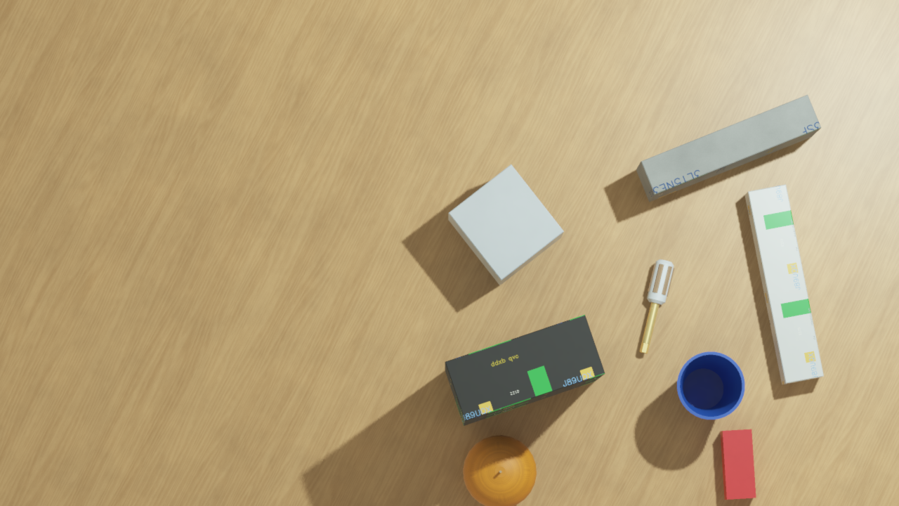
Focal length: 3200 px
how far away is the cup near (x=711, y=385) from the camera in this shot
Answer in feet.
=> 10.9 feet
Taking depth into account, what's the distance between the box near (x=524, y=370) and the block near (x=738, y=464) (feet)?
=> 1.0 feet
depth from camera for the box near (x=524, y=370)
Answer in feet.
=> 10.2 feet
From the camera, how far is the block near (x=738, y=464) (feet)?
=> 10.8 feet
